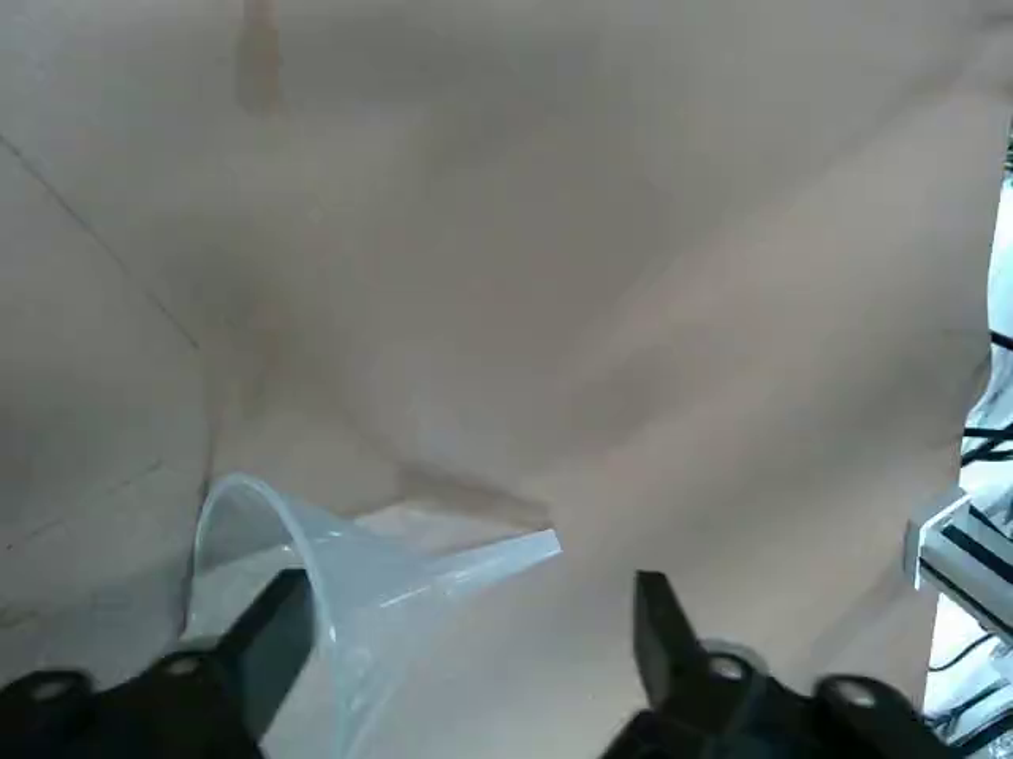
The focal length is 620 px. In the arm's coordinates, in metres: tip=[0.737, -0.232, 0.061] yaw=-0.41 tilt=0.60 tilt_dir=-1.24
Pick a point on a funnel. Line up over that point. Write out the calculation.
Funnel: pixel (385, 596)
Spot straight below the gripper: (410, 455)
Gap right in the picture ≈ -0.017 m
Gap up in the picture ≈ -0.054 m
Picture right, in the arm's axes = (cos(yaw), sin(yaw)) = (cos(-0.41), sin(-0.41)) = (0.917, -0.399)
Picture up, in the arm's axes = (-sin(yaw), cos(yaw)) = (0.399, 0.917)
Move = gap right · picture right + gap up · picture up = -0.017 · (0.917, -0.399) + (-0.054) · (0.399, 0.917) = (-0.037, -0.043) m
Target = tip + move = (0.737, -0.232) + (-0.037, -0.043) = (0.700, -0.275) m
Length of the move = √((-0.037)² + (-0.043)²) = 0.057 m
Lined up already (within 0.02 m)? 0.057 ≥ 0.02, so no
